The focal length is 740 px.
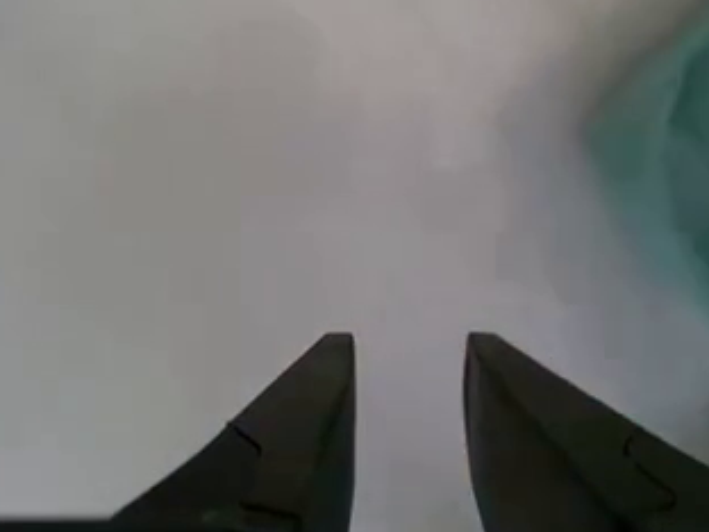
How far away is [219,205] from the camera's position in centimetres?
23.2

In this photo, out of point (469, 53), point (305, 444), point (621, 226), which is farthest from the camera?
point (621, 226)

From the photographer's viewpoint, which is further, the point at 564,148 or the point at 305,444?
the point at 564,148

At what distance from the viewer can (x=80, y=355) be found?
0.241 metres

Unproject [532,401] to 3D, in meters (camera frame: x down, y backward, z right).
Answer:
(0.014, -0.080, 0.019)

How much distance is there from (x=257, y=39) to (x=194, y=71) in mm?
22

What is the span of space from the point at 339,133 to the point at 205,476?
177 mm

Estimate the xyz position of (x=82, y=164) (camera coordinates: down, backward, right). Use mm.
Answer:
(-31, -224, -84)

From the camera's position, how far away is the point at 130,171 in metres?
0.226

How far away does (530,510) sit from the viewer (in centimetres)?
8.2

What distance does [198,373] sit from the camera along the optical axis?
24.7 cm

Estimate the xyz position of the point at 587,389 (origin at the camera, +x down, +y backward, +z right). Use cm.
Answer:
(4.4, -26.4, 8.3)

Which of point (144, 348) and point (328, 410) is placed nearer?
point (328, 410)

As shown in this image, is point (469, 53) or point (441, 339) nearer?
point (469, 53)

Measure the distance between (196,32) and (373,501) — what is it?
171 millimetres

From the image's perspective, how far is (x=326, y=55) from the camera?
0.731 feet

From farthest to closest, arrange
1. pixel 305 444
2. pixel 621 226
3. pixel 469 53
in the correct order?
pixel 621 226 > pixel 469 53 > pixel 305 444

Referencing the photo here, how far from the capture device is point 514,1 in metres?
0.224

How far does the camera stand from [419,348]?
9.97 inches

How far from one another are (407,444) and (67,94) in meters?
0.162

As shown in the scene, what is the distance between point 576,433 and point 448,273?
17.6 centimetres

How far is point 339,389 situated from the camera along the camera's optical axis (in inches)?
3.24
